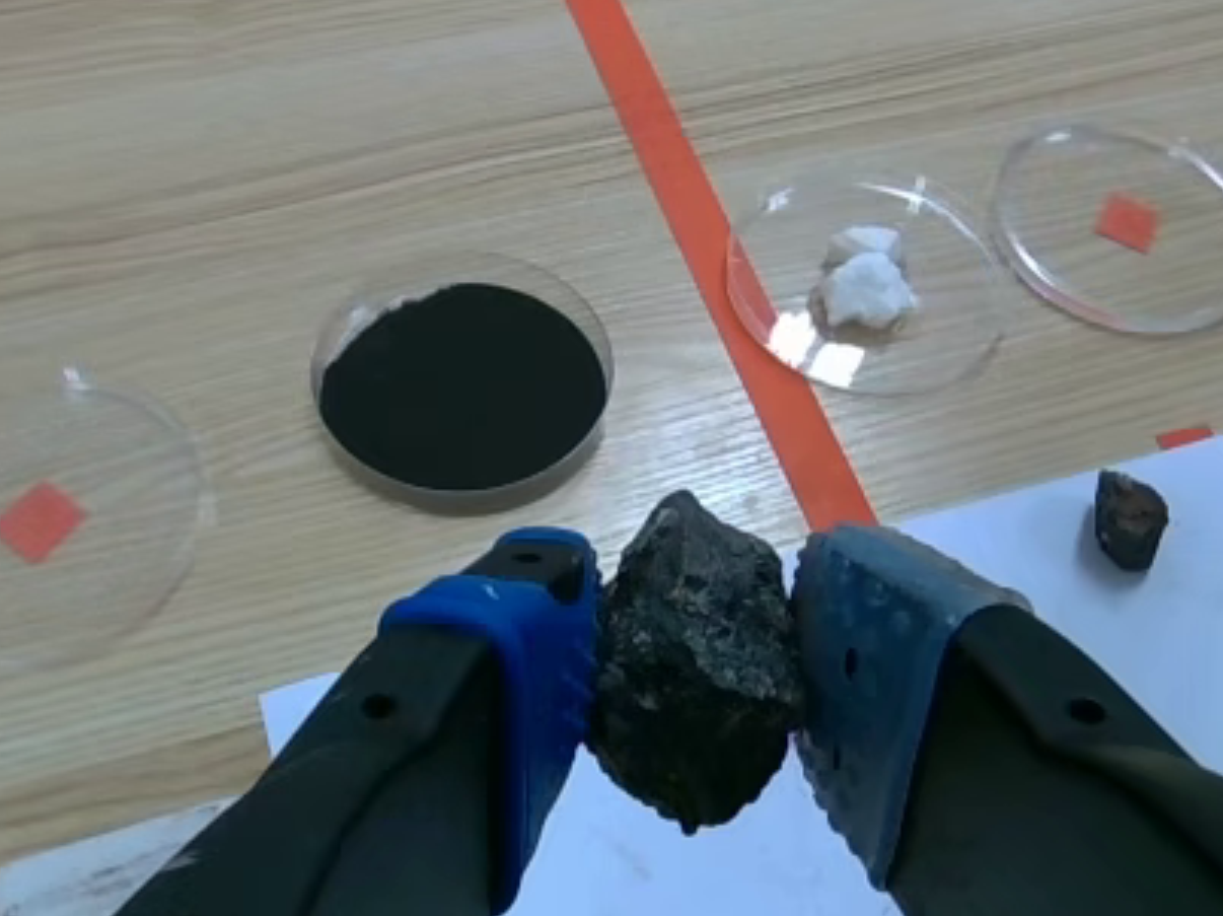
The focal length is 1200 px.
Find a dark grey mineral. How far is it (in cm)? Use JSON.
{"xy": [695, 713], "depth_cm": 13.8}
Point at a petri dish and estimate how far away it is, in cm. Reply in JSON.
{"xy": [25, 527], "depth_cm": 32.7}
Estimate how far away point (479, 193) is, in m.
0.392
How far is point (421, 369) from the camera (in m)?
0.352
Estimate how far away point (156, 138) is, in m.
0.396
